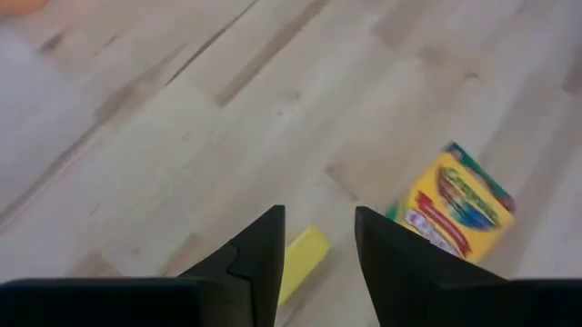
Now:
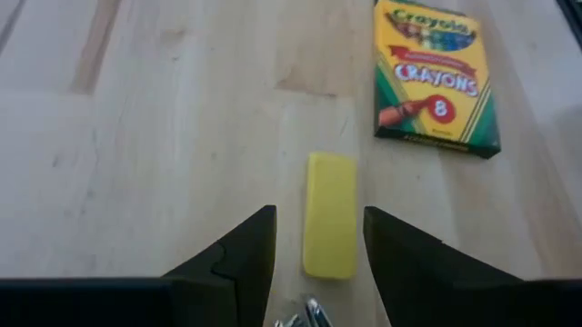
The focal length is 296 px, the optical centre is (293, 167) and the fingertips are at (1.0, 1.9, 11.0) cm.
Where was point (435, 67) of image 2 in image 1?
[439, 229]
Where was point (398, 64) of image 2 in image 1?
[414, 209]
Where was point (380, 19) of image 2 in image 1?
[431, 168]
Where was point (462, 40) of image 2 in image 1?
[482, 223]
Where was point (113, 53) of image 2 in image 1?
[249, 88]
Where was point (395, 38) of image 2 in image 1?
[429, 189]
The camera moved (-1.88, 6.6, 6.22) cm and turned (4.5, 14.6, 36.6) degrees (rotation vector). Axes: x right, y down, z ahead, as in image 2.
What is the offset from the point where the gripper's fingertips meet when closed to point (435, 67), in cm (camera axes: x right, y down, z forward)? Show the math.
In image 1: (439, 229)
Lens distortion: small
With the camera's turn undone = (439, 229) rotated by (-4.5, -14.6, -36.6) degrees = (373, 176)
Parallax in y = 176 - 67 = 109 px
Pixels from centre = 176 - 167 = 9 px
Depth = (focal length * move down - pixels from centre * move ahead) / parallax = (296 * 6.6 - 9 * 6.22) / 109 = (1953.6 - 55.98) / 109 = 1897.62 / 109 = 17.4 cm
Right of the camera = (x - centre x) * depth / focal length = (435 - 293) * 17.4 / 296 = 8.3 cm
Down from the camera = (y - centre y) * depth / focal length = (67 - 167) * 17.4 / 296 = -5.9 cm
From the fingertips = (right, down, depth) - fingertips = (8.3, -5.9, 17.4) - (1.0, 1.9, 11.0) = (7.3, -7.8, 6.4) cm
Would closing now pinch that exact spot? no
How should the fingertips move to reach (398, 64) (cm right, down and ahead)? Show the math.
In image 1: (414, 209)
Lens distortion: small
With the camera's turn undone = (414, 209) rotated by (-4.5, -14.6, -36.6) degrees = (345, 175)
Parallax in y = 175 - 64 = 111 px
Pixels from centre = 175 - 167 = 8 px
Depth = (focal length * move down - pixels from centre * move ahead) / parallax = (296 * 6.6 - 8 * 6.22) / 111 = (1953.6 - 49.76) / 111 = 1903.84 / 111 = 17.2 cm
Right of the camera = (x - centre x) * depth / focal length = (398 - 293) * 17.2 / 296 = 6.1 cm
Down from the camera = (y - centre y) * depth / focal length = (64 - 167) * 17.2 / 296 = -6.0 cm
From the fingertips = (right, down, depth) - fingertips = (6.1, -6.0, 17.2) - (1.0, 1.9, 11.0) = (5.1, -7.9, 6.2) cm
Would closing now pinch that exact spot? no
